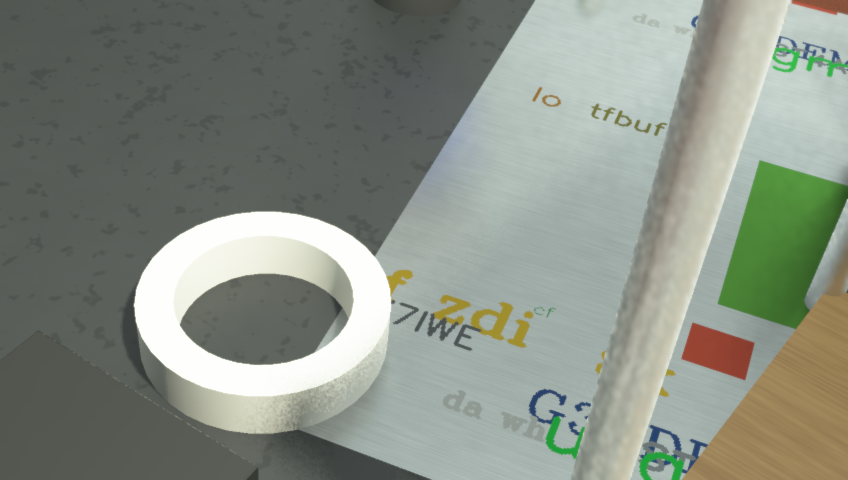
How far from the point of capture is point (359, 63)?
67.3 cm

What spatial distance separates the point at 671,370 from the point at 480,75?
228 millimetres

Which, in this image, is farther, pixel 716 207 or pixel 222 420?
pixel 222 420

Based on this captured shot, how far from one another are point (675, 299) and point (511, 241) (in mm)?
304

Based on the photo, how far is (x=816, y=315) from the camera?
0.535 m

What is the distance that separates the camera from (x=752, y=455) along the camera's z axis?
0.474 m

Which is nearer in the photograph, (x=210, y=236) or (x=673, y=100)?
(x=210, y=236)

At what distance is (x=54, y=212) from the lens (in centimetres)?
56.4

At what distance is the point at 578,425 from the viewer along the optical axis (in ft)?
1.625

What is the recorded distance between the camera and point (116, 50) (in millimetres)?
664

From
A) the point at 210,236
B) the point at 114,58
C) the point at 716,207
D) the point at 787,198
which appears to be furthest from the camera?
the point at 114,58

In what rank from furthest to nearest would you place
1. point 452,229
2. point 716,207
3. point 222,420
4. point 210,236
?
point 452,229, point 210,236, point 222,420, point 716,207

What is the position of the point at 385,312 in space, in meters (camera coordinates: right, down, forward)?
(-0.016, 0.031, 0.501)

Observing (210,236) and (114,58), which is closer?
(210,236)

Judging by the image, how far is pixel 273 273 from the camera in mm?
546

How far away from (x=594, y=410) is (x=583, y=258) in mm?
267

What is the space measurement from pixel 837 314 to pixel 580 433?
5.43 inches

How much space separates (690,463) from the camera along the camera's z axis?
1.593ft

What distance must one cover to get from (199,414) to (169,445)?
7.3 centimetres

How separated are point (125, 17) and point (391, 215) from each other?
0.733 feet

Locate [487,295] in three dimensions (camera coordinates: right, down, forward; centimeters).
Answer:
(2.9, 2.6, 54.6)

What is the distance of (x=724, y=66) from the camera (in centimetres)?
22.7

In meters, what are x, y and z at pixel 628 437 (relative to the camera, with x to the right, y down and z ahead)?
(0.053, 0.051, 0.306)
